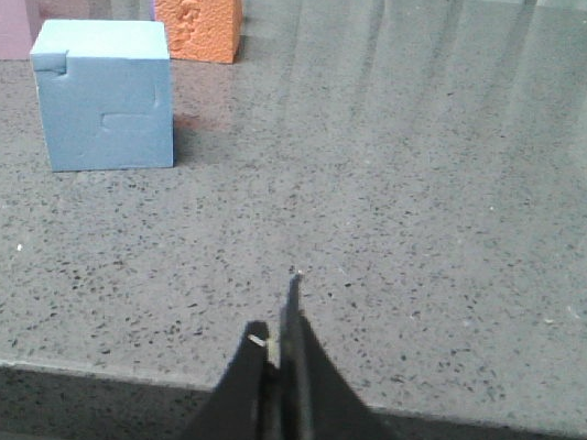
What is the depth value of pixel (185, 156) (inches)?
11.7
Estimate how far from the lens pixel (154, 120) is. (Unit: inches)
10.5
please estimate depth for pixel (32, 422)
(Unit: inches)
7.2
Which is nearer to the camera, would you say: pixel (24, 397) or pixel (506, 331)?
pixel (24, 397)
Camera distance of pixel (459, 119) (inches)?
14.6
